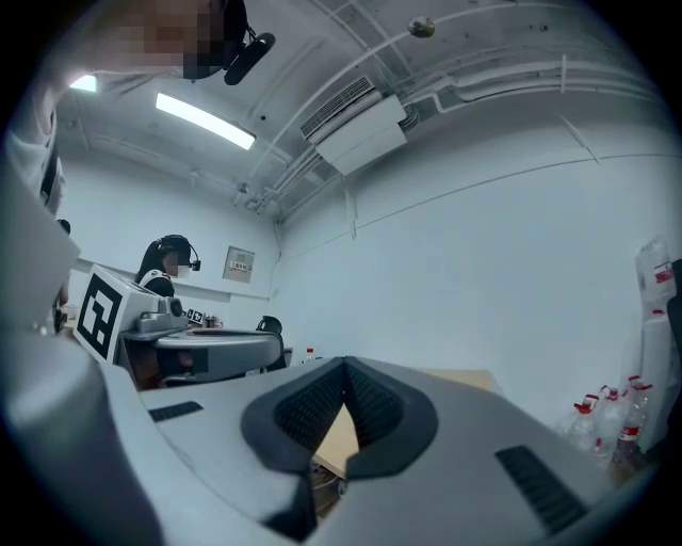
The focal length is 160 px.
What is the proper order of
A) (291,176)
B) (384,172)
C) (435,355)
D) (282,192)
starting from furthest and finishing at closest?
(282,192), (291,176), (384,172), (435,355)

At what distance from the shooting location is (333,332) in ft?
5.726

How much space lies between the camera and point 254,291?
2582 millimetres

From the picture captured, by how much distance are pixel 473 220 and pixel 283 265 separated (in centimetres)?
276.5

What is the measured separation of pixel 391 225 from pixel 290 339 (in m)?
2.050

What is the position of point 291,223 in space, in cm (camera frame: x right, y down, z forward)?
(-102.0, -100.3, 297.8)

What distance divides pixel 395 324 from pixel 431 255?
661mm

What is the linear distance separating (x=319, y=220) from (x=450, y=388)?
2.526 m

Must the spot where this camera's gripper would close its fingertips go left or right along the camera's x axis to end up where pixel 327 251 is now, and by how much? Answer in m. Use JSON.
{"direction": "left", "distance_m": 0.205}

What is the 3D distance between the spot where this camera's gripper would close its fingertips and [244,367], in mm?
83

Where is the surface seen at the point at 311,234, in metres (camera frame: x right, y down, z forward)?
(-0.498, -0.633, 2.429)

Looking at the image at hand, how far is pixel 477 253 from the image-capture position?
100.6cm

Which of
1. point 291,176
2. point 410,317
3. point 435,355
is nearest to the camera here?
point 435,355

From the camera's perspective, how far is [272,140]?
1769 millimetres

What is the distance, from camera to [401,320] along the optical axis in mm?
1298

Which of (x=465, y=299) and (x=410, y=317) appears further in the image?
(x=410, y=317)

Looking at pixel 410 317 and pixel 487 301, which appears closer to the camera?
pixel 487 301

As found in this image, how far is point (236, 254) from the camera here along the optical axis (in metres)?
2.453

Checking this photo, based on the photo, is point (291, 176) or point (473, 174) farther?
point (291, 176)

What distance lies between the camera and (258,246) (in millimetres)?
2769

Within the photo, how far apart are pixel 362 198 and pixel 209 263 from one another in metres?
2.494

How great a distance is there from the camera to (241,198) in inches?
99.09

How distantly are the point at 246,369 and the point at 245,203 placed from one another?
3.386 meters

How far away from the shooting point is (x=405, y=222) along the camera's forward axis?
4.797 feet

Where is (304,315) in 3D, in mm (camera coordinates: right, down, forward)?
(-540, 552, 2130)

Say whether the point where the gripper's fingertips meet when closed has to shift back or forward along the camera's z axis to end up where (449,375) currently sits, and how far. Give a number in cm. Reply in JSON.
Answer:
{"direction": "forward", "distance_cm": 73.2}

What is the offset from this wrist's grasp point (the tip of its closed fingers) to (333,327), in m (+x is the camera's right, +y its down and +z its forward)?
(-0.114, 0.546, 1.654)
